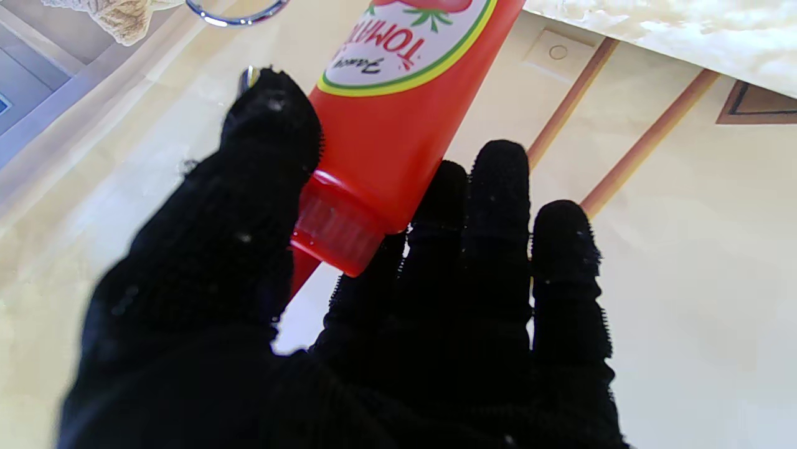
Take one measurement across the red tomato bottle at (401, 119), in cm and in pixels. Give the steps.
Actual span ≈ 4.9 cm
Endpoints: (322, 77), (449, 145)
Apparent span = sqrt((449 - 322)^2 + (145 - 77)^2) = 144 px
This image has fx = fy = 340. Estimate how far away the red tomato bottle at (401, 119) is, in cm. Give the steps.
Depth = focal length * actual span / apparent span = 340 * 4.9 / 144 = 11.6 cm
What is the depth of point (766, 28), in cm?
18.3
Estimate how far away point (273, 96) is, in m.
0.08
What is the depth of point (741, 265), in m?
0.20
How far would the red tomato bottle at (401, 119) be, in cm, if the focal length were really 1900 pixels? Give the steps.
Depth = focal length * actual span / apparent span = 1900 * 4.9 / 144 = 64.7 cm
